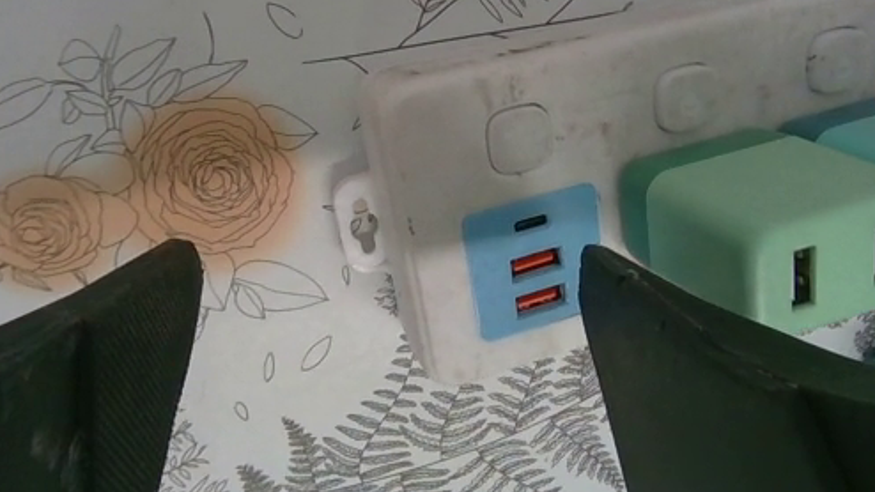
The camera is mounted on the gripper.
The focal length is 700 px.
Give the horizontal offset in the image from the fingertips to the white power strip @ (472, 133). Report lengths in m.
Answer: Right 0.019 m
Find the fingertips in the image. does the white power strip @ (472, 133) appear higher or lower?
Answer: Higher
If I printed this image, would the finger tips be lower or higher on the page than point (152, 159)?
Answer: Lower
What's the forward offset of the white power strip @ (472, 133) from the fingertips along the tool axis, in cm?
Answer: About 2.3 cm
